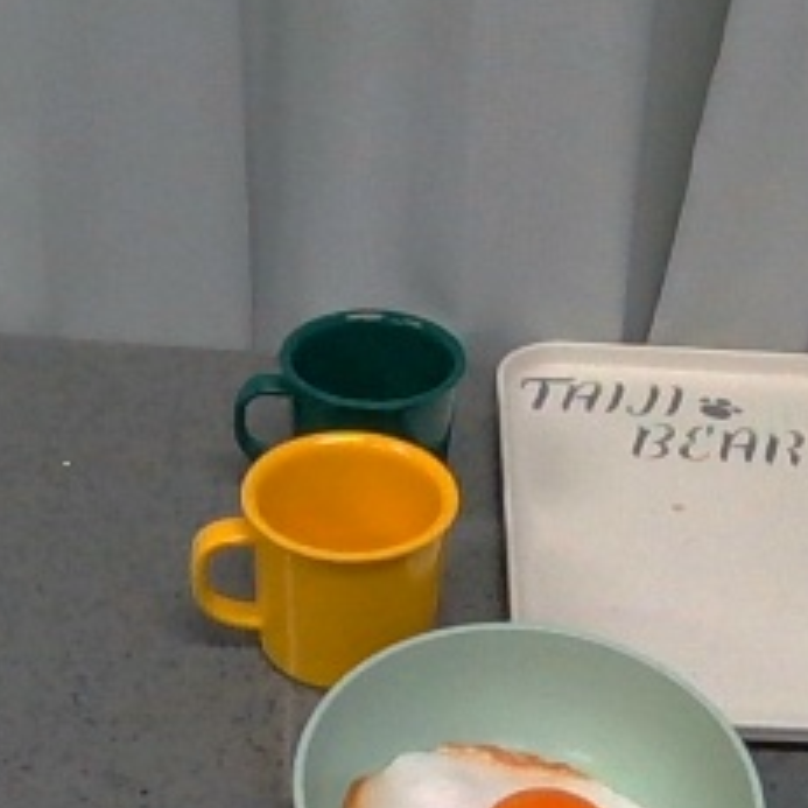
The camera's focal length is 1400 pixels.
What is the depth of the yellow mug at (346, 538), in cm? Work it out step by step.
Real span ≈ 9.1 cm
Opposite edges: (263, 645), (417, 450)
Span in the image = √((417 - 263)² + (645 - 450)²) = 248 px
Depth = focal length · real span / span in the image = 1400 · 9.1 / 248 = 51.4 cm
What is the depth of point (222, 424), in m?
0.67
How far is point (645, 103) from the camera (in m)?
0.65
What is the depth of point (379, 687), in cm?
44.4
